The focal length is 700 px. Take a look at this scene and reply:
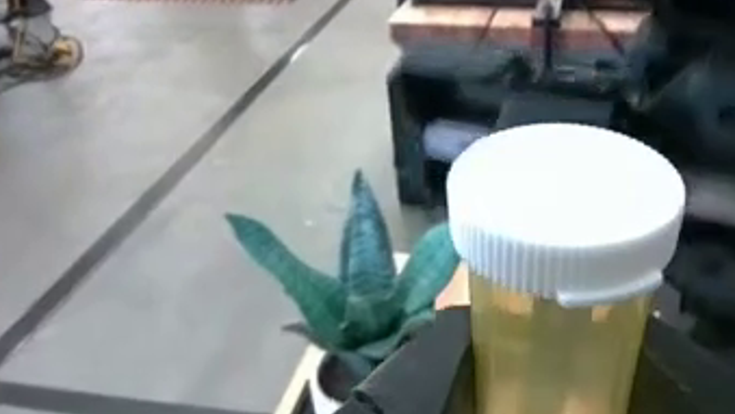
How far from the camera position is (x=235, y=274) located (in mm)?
2313

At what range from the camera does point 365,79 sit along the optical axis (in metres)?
3.506

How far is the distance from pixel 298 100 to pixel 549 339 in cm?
333.1

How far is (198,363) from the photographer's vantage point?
6.557ft

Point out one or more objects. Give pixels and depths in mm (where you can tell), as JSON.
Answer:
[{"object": "clear pill bottle", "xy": [558, 365]}, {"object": "white cap", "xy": [566, 213], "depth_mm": 78}]

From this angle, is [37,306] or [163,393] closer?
[163,393]

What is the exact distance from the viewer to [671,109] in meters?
0.185

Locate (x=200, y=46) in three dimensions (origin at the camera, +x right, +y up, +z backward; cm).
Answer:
(-88.5, 87.4, -406.2)

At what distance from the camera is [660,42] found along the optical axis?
180 millimetres

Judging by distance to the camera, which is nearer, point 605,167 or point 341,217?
point 605,167

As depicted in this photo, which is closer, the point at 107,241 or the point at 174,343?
the point at 174,343

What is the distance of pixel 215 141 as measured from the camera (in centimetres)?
310.3

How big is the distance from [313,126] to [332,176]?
0.447 m

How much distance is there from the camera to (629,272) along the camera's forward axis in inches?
3.00

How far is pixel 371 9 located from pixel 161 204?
83.85 inches

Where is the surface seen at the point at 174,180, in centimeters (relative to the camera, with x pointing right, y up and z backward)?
(-71.8, 9.8, -285.5)

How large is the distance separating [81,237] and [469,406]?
2.699 meters

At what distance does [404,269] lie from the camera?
55.5 cm
